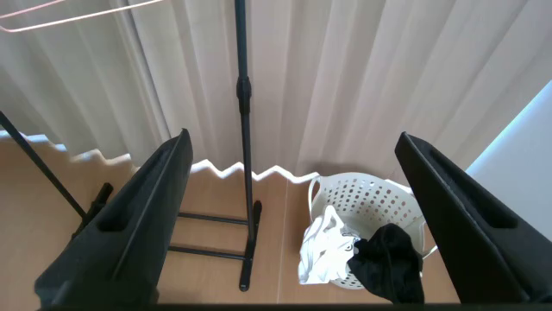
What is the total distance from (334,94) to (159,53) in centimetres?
66.0

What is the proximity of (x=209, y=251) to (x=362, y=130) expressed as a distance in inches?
32.83

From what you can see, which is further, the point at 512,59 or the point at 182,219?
the point at 182,219

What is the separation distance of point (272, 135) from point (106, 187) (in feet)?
2.797

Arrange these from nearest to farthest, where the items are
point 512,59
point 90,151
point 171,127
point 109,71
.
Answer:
point 512,59
point 109,71
point 171,127
point 90,151

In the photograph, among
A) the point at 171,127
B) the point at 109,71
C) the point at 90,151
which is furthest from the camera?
the point at 90,151

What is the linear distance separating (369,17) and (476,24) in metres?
0.318

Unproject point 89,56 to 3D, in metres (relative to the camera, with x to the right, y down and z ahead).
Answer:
(-0.683, -0.363, 1.024)

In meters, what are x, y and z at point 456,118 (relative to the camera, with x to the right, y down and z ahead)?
(0.724, -0.144, 1.106)

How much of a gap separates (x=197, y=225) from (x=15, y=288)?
704mm

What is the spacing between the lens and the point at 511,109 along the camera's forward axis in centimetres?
105.7

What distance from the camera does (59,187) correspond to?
106.1cm

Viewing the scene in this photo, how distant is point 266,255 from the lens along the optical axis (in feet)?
3.995

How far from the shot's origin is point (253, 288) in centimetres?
112.7

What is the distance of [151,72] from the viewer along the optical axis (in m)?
1.026

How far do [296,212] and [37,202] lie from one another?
1235 mm

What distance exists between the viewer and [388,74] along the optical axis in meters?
0.981

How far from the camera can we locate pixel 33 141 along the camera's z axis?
1549 mm

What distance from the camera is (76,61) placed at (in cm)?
105.2

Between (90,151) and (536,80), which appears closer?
(536,80)

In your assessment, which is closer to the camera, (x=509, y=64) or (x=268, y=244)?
(x=509, y=64)

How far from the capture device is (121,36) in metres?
0.980

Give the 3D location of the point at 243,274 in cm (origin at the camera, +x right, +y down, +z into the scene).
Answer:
(-12.4, 48.3, 113.5)
